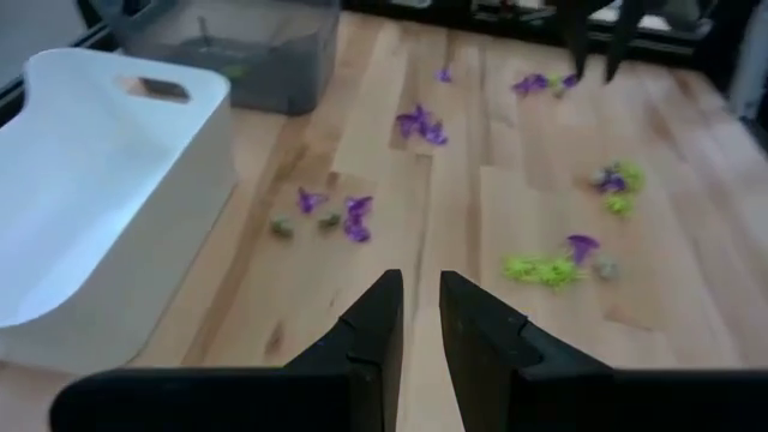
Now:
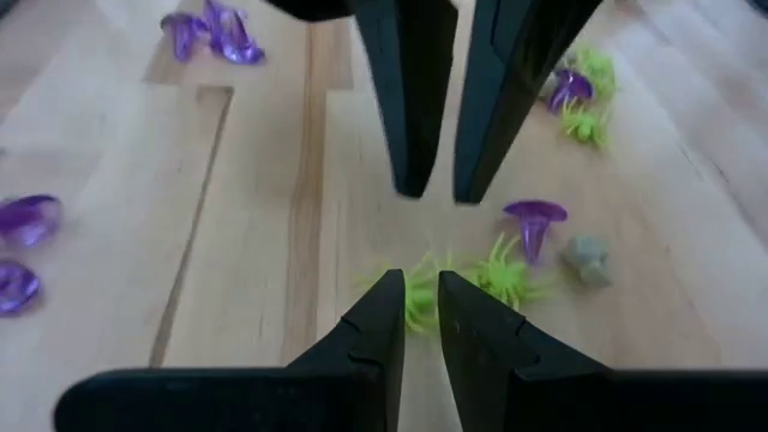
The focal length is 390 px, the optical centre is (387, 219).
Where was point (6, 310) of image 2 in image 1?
[359, 239]
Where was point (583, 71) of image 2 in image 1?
[622, 174]
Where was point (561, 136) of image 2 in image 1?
[602, 207]
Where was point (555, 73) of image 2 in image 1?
[604, 172]
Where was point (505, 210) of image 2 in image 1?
[568, 238]
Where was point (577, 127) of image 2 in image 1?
[613, 204]
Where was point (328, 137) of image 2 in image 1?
[481, 189]
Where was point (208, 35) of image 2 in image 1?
[418, 126]
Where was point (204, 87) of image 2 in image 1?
[418, 154]
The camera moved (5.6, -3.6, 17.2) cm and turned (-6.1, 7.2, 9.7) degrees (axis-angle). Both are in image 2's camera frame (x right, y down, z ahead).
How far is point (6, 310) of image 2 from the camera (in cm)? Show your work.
Same point in image 1: (359, 239)
Lens distortion: small
Corrected for the turn = (359, 239) rotated by (6.1, -7.2, -9.7) degrees = (310, 206)
Shift in x = 310 - 6 = 304 px
Pixels from centre = 310 - 387 = -77 px
Depth = (focal length * move right - pixels from centre * move ahead) / shift = (390 * 5.6 - (-77) * 17.2) / 304 = (2184 - (-1324.4)) / 304 = 3508.4 / 304 = 11.5 cm
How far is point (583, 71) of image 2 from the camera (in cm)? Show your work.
Same point in image 1: (622, 174)
Lens distortion: small
Corrected for the turn = (622, 174) rotated by (6.1, -7.2, -9.7) degrees = (551, 102)
Shift in x = 551 - 583 = -32 px
Pixels from centre = 551 - 387 = 164 px
Depth = (focal length * move right - pixels from centre * move ahead) / shift = (390 * 5.6 - 164 * 17.2) / (-32) = (2184 - 2820.8) / (-32) = -636.8 / (-32) = 19.9 cm
